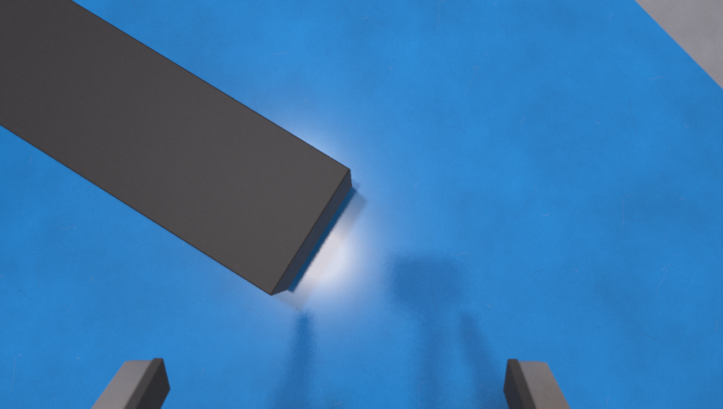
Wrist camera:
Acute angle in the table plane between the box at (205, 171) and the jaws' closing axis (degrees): 32
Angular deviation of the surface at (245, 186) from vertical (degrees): 90
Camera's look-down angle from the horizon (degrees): 83
